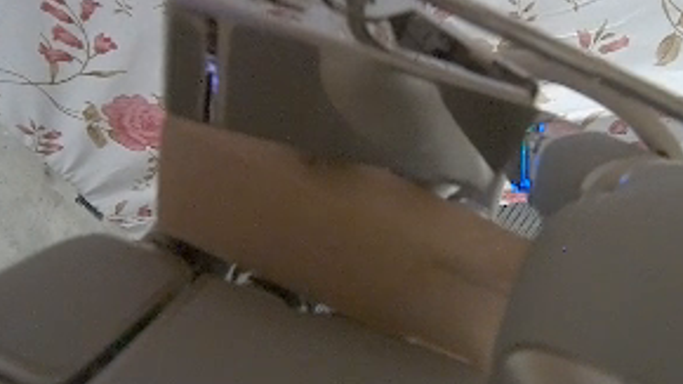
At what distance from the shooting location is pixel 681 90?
0.471m

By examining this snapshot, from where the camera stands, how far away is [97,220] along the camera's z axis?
0.651 m

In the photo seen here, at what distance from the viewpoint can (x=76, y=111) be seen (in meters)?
0.528

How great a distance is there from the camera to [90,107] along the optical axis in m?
0.523

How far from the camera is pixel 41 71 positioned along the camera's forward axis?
0.492 metres
